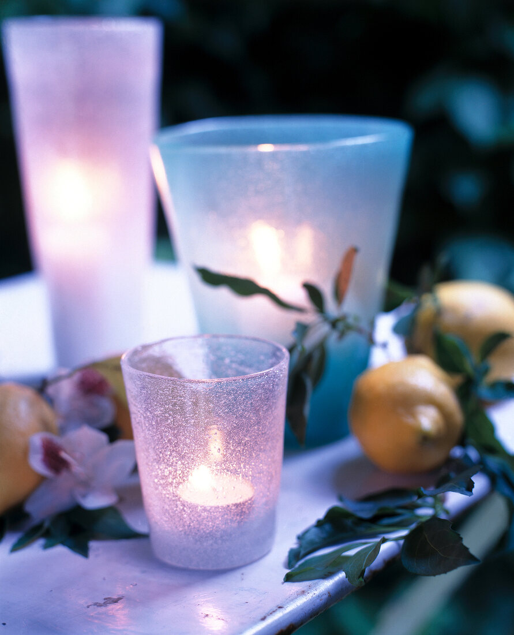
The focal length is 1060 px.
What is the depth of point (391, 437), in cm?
57.3
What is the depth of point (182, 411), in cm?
49.1
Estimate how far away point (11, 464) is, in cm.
53.5
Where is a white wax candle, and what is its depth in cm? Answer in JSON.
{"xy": [215, 489], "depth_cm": 49.9}
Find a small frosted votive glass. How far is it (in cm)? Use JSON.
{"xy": [209, 445], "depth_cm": 49.4}
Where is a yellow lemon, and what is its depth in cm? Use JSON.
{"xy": [405, 414], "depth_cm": 57.1}
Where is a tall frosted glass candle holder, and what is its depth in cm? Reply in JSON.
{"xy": [286, 224], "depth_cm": 60.1}
